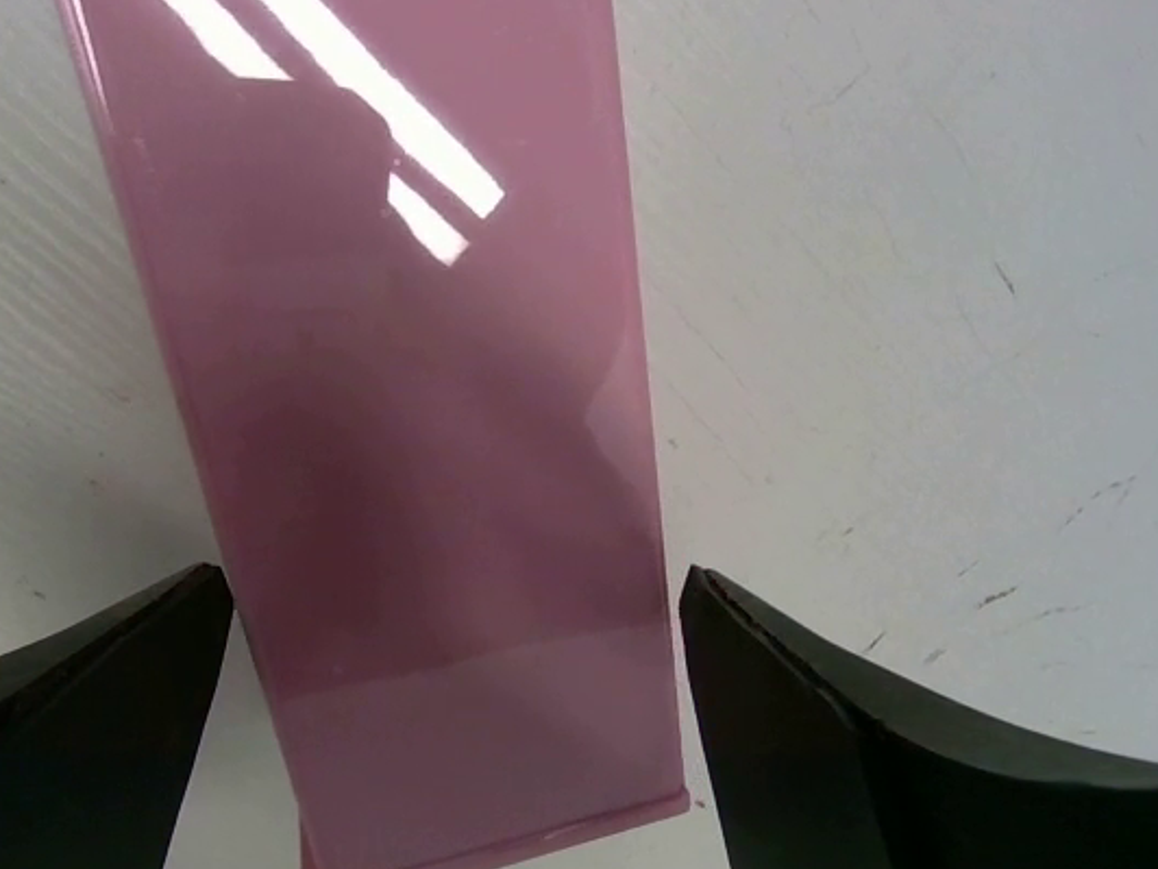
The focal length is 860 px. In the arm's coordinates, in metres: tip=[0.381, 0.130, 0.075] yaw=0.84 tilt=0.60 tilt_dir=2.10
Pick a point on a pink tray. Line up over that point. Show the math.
Pink tray: at (366, 153)
Going straight down, the gripper lands at: (454, 587)
Offset right in the image ≈ -0.013 m
Offset up in the image ≈ 0.070 m
Image right, in the arm's axes = (cos(yaw), sin(yaw)) = (cos(0.84), sin(0.84)) = (0.667, 0.745)
Image up, in the arm's axes = (-sin(yaw), cos(yaw)) = (-0.745, 0.667)
Move = offset right × image right + offset up × image up = -0.013 × (0.667, 0.745) + 0.070 × (-0.745, 0.667) = (-0.061, 0.037) m
Goal = tip + move = (0.381, 0.130) + (-0.061, 0.037) = (0.320, 0.167) m
Length of the move = √((-0.061)² + 0.037²) = 0.071 m
Lined up before the move (within 0.02 m)? 0.071 ≥ 0.02, so no
